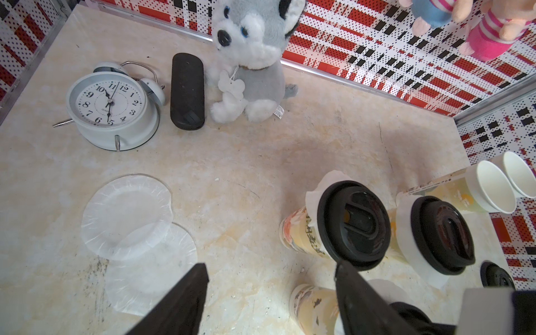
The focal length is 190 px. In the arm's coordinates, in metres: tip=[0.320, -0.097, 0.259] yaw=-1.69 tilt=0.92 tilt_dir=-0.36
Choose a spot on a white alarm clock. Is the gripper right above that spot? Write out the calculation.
White alarm clock: at (110, 106)
Spot straight below the gripper: (225, 259)
Gap right in the image ≈ -0.201 m
Gap up in the image ≈ 0.208 m
Image right, in the arm's axes = (cos(yaw), sin(yaw)) = (cos(-1.69), sin(-1.69)) = (-0.119, -0.993)
Image up, in the arm's axes = (-sin(yaw), cos(yaw)) = (0.993, -0.119)
Move = gap right × image right + gap up × image up = -0.201 × (-0.119, -0.993) + 0.208 × (0.993, -0.119) = (0.230, 0.175) m
Target = tip + move = (0.320, -0.097) + (0.230, 0.175) = (0.550, 0.078) m
Length of the move = √(0.230² + 0.175²) = 0.289 m
Lined up (within 0.02 m)? 0.289 ≥ 0.02, so no
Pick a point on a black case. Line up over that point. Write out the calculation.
Black case: at (187, 90)
Spot straight below the gripper: (225, 259)
Gap right in the image ≈ -0.099 m
Gap up in the image ≈ 0.274 m
Image right, in the arm's axes = (cos(yaw), sin(yaw)) = (cos(-1.69), sin(-1.69)) = (-0.119, -0.993)
Image up, in the arm's axes = (-sin(yaw), cos(yaw)) = (0.993, -0.119)
Move = gap right × image right + gap up × image up = -0.099 × (-0.119, -0.993) + 0.274 × (0.993, -0.119) = (0.284, 0.066) m
Target = tip + move = (0.320, -0.097) + (0.284, 0.066) = (0.604, -0.031) m
Length of the move = √(0.284² + 0.066²) = 0.292 m
Lined up already (within 0.02 m)? 0.292 ≥ 0.02, so no
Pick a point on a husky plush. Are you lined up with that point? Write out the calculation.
Husky plush: at (249, 57)
Spot straight below the gripper: (225, 259)
Gap right in the image ≈ -0.004 m
Gap up in the image ≈ 0.254 m
Image right, in the arm's axes = (cos(yaw), sin(yaw)) = (cos(-1.69), sin(-1.69)) = (-0.119, -0.993)
Image up, in the arm's axes = (-sin(yaw), cos(yaw)) = (0.993, -0.119)
Move = gap right × image right + gap up × image up = -0.004 × (-0.119, -0.993) + 0.254 × (0.993, -0.119) = (0.253, -0.026) m
Target = tip + move = (0.320, -0.097) + (0.253, -0.026) = (0.573, -0.123) m
Length of the move = √(0.253² + (-0.026)²) = 0.254 m
Lined up (within 0.02 m)? 0.254 ≥ 0.02, so no
